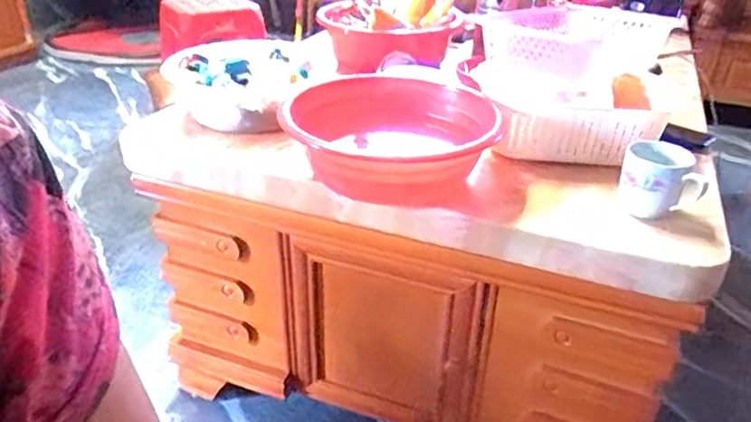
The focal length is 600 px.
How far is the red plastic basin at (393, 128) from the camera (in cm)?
85.8
